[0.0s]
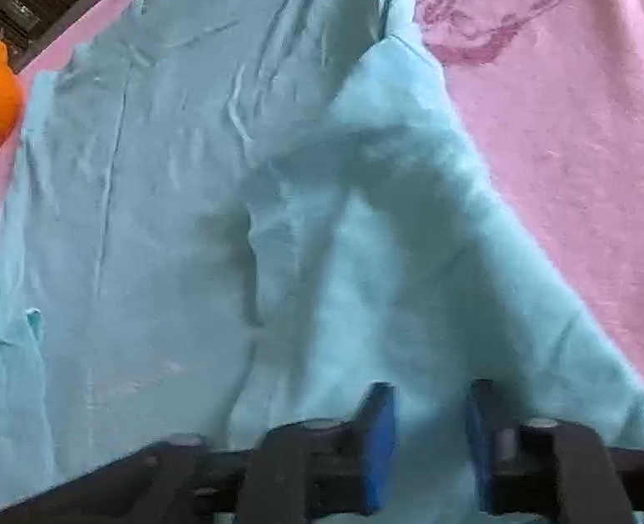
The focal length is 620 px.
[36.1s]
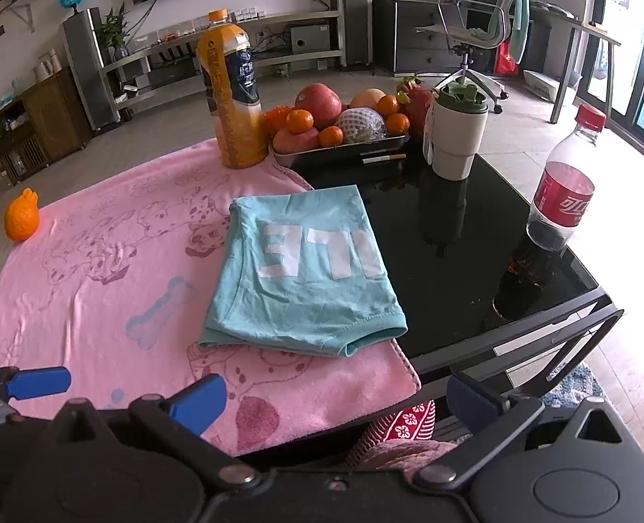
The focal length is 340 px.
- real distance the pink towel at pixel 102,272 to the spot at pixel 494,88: 89 inches
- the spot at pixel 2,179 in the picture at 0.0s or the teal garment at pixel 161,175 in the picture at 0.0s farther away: The spot at pixel 2,179 in the picture at 0.0s
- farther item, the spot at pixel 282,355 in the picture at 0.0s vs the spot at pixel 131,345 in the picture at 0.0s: The spot at pixel 131,345 in the picture at 0.0s
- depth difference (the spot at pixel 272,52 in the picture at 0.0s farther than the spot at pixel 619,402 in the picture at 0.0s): 7 inches
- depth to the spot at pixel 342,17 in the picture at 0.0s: 11 inches
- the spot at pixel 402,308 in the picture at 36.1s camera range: 15 inches
